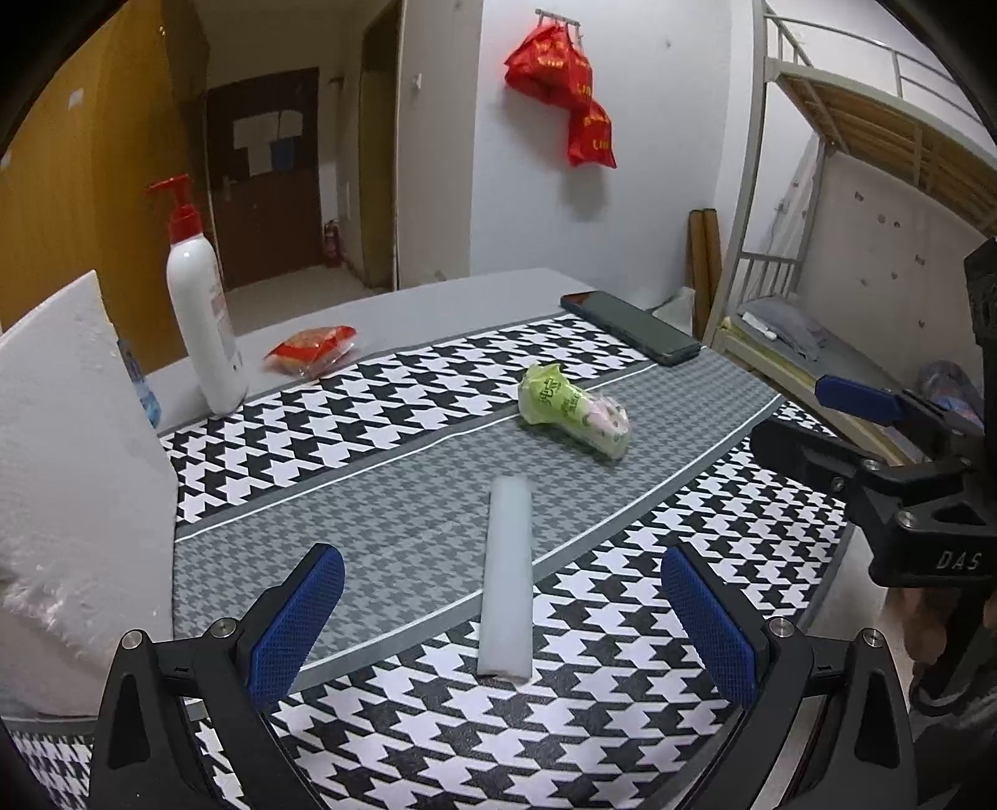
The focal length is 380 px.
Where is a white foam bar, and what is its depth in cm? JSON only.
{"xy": [503, 645], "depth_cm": 14.2}
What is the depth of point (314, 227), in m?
2.91
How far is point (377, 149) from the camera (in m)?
1.94
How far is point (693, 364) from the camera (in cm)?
35.8
